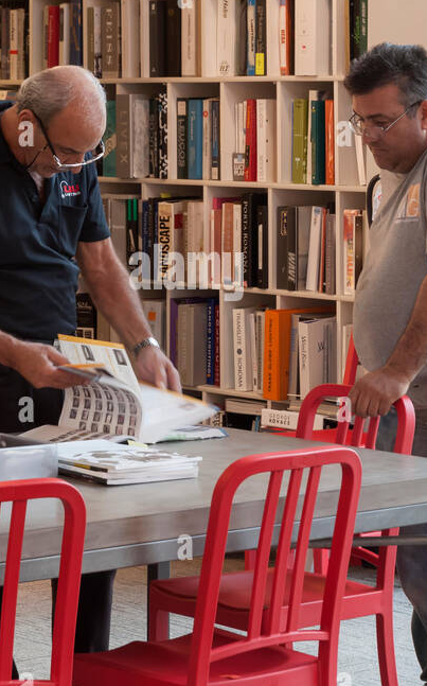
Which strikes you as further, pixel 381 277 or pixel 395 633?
pixel 395 633

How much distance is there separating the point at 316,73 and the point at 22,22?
209cm

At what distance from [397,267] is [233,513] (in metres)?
1.35

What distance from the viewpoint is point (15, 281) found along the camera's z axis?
4370 millimetres

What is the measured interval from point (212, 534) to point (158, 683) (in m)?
0.37

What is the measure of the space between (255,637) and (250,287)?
3693 mm

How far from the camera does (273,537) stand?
372 centimetres

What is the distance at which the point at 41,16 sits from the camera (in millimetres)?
7956

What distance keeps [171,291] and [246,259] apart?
0.42 m

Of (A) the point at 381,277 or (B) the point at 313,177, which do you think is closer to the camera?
(A) the point at 381,277

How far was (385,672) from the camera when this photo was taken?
421 cm

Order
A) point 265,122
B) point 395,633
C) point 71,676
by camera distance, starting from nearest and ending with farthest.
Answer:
point 71,676 → point 395,633 → point 265,122

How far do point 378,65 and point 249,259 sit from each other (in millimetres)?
2590

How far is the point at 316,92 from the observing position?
666 cm

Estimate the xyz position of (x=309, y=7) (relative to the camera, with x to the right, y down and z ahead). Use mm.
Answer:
(365, -1268, 6562)

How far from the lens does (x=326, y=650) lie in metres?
3.48

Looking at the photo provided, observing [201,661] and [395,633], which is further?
[395,633]

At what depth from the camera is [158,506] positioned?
129 inches

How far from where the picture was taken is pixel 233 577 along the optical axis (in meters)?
4.20

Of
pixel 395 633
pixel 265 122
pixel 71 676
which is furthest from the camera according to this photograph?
pixel 265 122

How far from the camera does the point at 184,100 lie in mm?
7230

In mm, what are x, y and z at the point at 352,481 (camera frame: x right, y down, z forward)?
(267, 267, 3352)

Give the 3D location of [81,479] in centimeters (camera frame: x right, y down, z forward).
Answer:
(-27, 28, 351)
